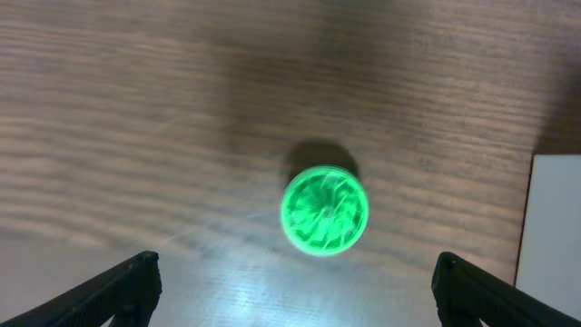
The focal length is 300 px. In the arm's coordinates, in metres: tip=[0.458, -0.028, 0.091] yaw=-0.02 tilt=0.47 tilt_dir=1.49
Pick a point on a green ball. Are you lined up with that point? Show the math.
Green ball: at (325, 204)
Spot straight below the gripper: (287, 224)
Error right in the picture ≈ 0.022 m
Error up in the picture ≈ 0.011 m
Picture right, in the arm's axes = (cos(yaw), sin(yaw)) = (cos(-0.02), sin(-0.02)) = (1.000, -0.020)
Picture up, in the arm's axes = (-sin(yaw), cos(yaw)) = (0.020, 1.000)
Move = error right × picture right + error up × picture up = 0.022 × (1.000, -0.020) + 0.011 × (0.020, 1.000) = (0.022, 0.011) m
Target = tip + move = (0.458, -0.028) + (0.022, 0.011) = (0.480, -0.017) m
Distance to move = √(0.022² + 0.011²) = 0.025 m
Lined up (within 0.02 m)? 0.025 ≥ 0.02, so no
